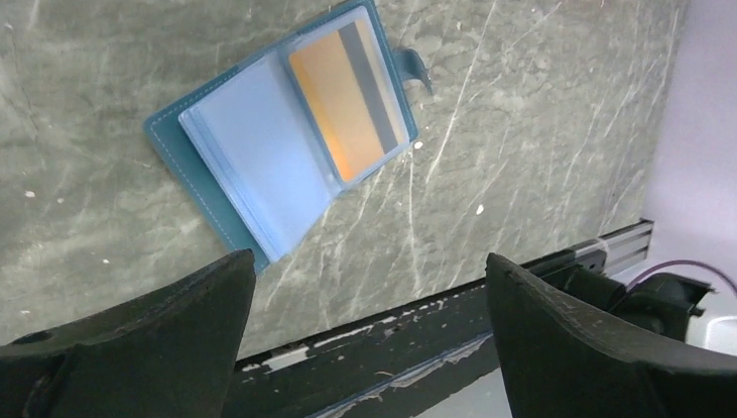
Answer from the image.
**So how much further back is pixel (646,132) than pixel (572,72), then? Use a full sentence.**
Pixel (646,132) sits deeper in the scene than pixel (572,72), by 16.7 centimetres.

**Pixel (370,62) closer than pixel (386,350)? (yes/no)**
yes

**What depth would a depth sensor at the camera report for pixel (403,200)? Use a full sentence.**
The range from the camera to pixel (403,200) is 33.6 centimetres.

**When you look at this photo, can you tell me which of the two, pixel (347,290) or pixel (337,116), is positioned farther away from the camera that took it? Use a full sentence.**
From the camera's viewpoint, the farther of pixel (347,290) and pixel (337,116) is pixel (347,290).

